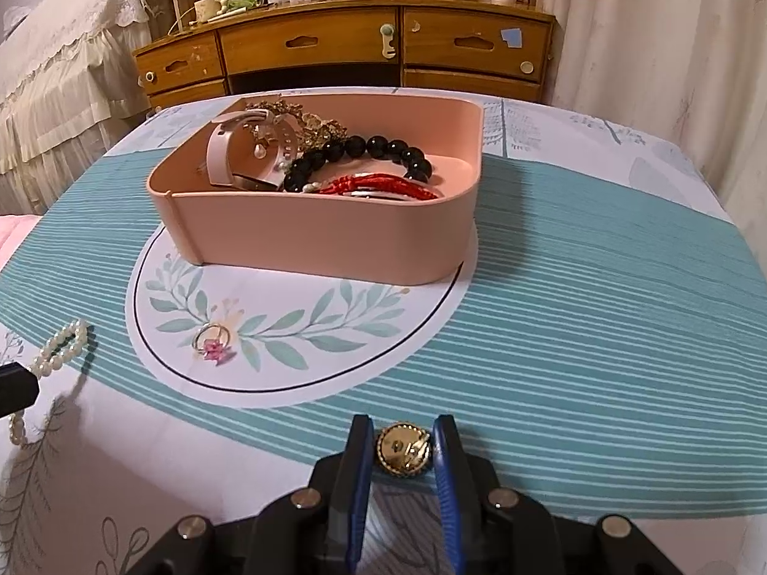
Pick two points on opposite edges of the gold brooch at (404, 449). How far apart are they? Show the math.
Actual span ≈ 1.9 cm
Opposite edges: (404, 422), (404, 477)
Span in pixels = 477 − 422 = 55 px
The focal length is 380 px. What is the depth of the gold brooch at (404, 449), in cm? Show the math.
Depth = focal length × actual span ÷ span in pixels = 380 × 1.9 ÷ 55 = 13.1 cm
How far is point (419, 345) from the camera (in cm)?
15.4
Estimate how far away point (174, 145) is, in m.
0.291
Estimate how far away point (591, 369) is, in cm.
14.5
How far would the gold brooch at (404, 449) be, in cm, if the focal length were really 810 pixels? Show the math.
Depth = focal length × actual span ÷ span in pixels = 810 × 1.9 ÷ 55 = 28.0 cm
